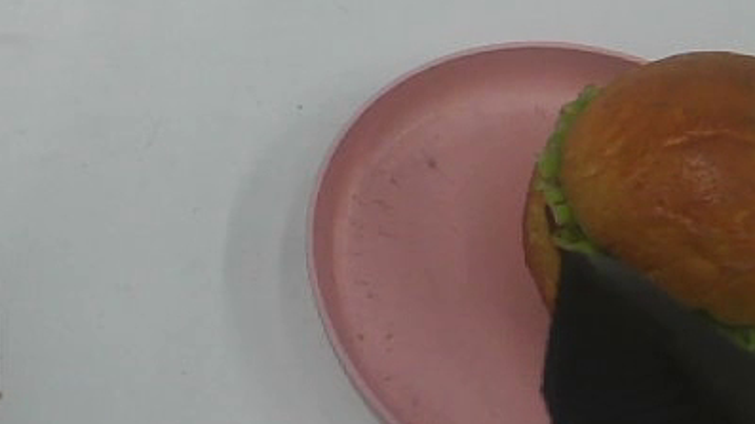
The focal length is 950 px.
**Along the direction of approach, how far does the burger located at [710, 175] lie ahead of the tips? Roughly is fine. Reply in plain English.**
Only counting the approach direction, the burger located at [710, 175] is forward of the fingertip plane by 17 centimeters.

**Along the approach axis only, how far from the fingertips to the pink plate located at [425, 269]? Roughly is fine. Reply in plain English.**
Measured along the approach axis, the fingertips are short of the pink plate located at [425, 269] by 23 centimeters.

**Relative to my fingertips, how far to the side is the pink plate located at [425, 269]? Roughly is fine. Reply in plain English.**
Relative to the jaws, the side-to-side position of the pink plate located at [425, 269] is 7 centimeters to the right.

